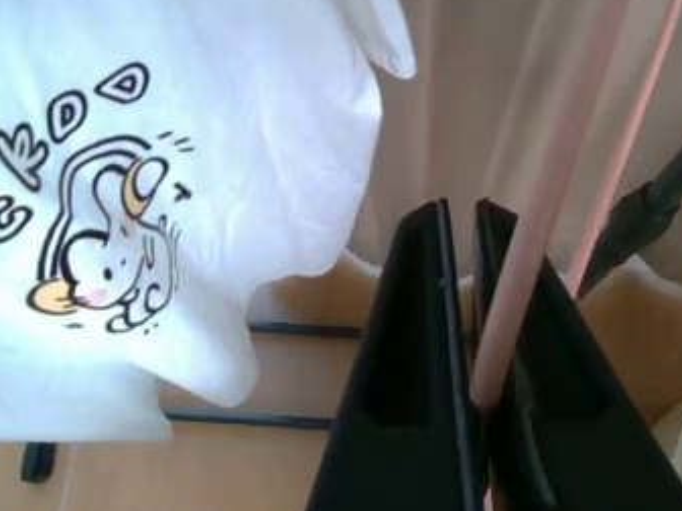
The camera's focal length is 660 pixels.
Tell me how far it is between pixel [31, 349] and pixel [7, 509]. Answer in centimeters. No need to be exact.
81
Tell me how far it is between pixel [35, 159] and pixel [256, 420]. Answer in centimeters. No need to be exact.
86
Tell me how far it is between pixel [496, 175] and pixel [84, 386]. Answer in centimeters. No need to be exact.
56
Given 94cm, is pixel [256, 420] nearer the camera than that?
nope
Is it pixel [149, 153] or pixel [35, 159] that's closer to the camera?
pixel [35, 159]
Distance from camera: which is greater, pixel [7, 509] or pixel [31, 349]?
pixel [7, 509]
